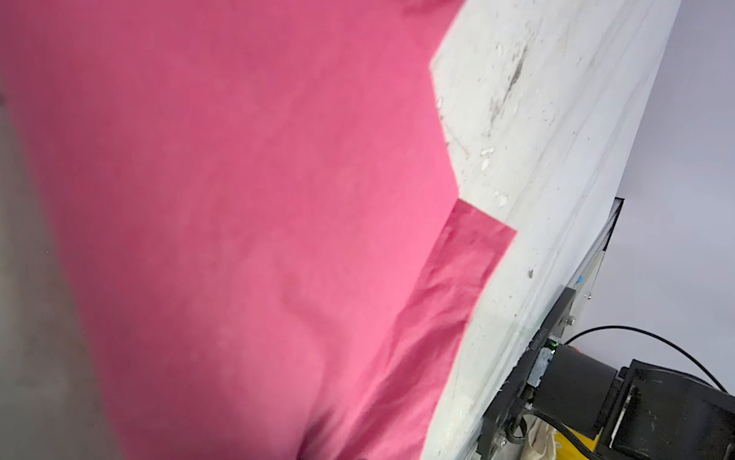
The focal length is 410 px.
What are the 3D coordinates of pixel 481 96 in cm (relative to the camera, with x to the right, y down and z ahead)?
(3.5, -3.9, 13.4)

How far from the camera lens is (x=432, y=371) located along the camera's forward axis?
0.11m

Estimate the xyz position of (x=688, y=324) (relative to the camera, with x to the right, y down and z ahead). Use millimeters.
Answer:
(450, 127, 612)

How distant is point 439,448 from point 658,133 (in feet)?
1.64

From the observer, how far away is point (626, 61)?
307mm

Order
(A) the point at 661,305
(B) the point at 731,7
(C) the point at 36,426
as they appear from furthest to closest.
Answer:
(A) the point at 661,305
(B) the point at 731,7
(C) the point at 36,426

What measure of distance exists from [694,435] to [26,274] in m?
0.40

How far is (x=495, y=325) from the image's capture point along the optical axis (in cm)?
25.1

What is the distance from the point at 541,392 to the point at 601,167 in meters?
0.19

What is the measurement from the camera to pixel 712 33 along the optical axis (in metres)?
0.48

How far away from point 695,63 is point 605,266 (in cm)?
27.2

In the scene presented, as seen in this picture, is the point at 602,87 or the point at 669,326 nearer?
the point at 602,87

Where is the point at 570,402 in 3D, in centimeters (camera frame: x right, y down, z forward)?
(17.5, 14.1, 36.5)

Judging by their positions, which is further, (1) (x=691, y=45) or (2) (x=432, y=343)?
(1) (x=691, y=45)

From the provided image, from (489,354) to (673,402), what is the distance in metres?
0.17

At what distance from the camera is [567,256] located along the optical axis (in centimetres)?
38.1

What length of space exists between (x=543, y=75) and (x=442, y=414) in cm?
16.1

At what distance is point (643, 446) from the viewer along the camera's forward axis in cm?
31.6

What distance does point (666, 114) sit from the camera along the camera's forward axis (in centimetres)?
53.5

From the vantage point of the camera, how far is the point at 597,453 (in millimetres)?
340

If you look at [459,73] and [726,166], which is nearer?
[459,73]

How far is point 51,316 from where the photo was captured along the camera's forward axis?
2.00 inches

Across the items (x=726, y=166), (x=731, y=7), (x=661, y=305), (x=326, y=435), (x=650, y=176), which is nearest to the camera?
(x=326, y=435)
